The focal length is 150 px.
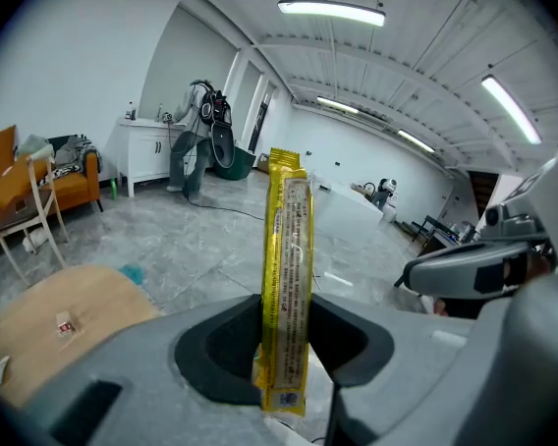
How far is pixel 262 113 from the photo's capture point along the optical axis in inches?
147.34

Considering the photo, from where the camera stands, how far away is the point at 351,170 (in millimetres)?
4787

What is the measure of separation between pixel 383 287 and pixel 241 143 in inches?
160.60

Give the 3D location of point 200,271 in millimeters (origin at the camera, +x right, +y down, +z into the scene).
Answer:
(-504, 315, 875)

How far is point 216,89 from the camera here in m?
2.060

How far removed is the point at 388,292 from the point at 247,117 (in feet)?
14.216

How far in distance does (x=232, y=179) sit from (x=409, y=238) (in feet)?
16.366

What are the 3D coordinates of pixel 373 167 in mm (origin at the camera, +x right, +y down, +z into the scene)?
(3284, -1925, 4440)

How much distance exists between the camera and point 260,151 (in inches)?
173.62

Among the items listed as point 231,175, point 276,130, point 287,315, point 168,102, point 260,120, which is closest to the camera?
point 287,315

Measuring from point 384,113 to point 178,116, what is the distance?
4.347 m

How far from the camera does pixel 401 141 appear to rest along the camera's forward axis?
3.630 m

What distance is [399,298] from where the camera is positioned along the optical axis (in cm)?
117.3

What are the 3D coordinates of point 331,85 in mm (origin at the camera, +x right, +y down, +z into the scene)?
(1364, -3602, 2917)

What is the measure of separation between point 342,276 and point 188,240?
4.459 ft

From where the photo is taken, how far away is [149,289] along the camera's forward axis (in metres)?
0.632

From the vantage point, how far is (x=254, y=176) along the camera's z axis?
3.569m

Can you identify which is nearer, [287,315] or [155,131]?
[287,315]

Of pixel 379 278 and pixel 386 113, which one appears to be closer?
pixel 379 278

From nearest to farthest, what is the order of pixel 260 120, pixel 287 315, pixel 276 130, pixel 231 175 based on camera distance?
pixel 287 315 < pixel 231 175 < pixel 260 120 < pixel 276 130

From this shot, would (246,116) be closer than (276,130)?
Yes

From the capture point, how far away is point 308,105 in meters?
4.463

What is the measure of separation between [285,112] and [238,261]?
5299 millimetres
